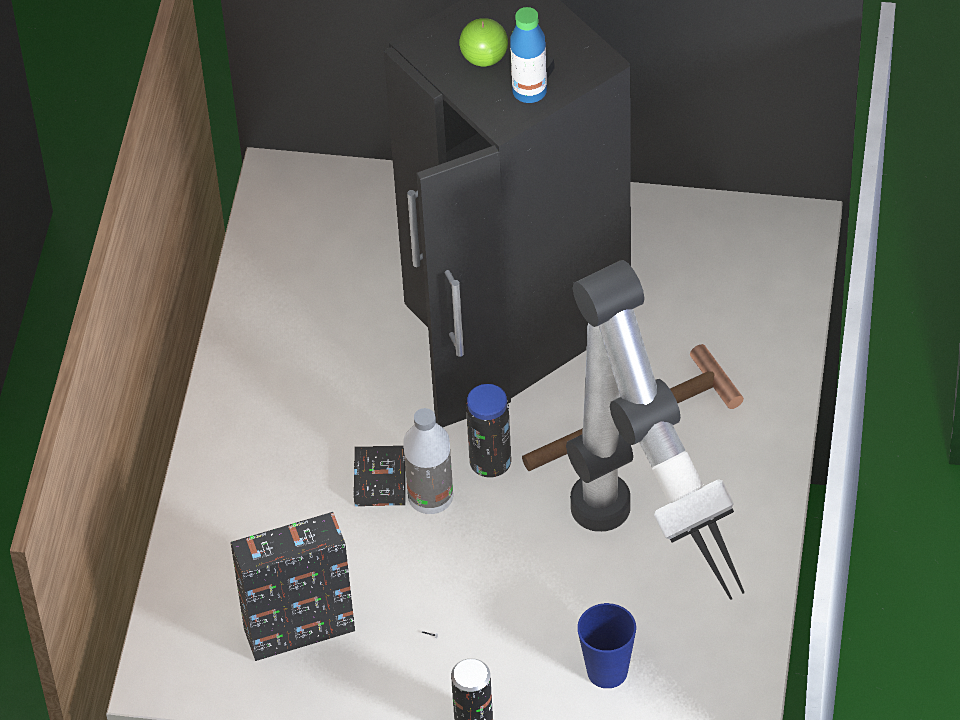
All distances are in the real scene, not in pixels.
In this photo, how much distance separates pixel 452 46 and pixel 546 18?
0.138 meters

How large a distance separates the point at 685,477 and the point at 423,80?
0.658 m

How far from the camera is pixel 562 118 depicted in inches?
197.72

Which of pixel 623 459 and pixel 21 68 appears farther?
pixel 21 68

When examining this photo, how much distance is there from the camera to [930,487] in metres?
6.192

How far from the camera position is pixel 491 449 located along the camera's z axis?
5264mm

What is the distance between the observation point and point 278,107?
18.511 feet

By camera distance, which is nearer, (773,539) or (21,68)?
(773,539)

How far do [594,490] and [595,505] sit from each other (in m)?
0.036

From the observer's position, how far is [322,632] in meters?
5.145

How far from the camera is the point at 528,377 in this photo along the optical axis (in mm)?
5404

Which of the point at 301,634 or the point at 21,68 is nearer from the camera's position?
the point at 301,634

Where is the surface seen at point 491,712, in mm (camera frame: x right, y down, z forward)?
(16, 479, 5024)

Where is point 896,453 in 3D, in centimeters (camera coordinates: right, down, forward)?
(70.3, 15.8, 623.7)

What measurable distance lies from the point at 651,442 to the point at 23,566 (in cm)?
84.2

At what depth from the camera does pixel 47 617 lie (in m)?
4.956

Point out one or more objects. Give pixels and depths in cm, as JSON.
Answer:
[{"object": "box", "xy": [293, 586], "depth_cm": 503.7}, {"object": "cup", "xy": [607, 643], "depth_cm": 511.0}]

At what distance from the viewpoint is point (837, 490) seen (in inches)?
187.78
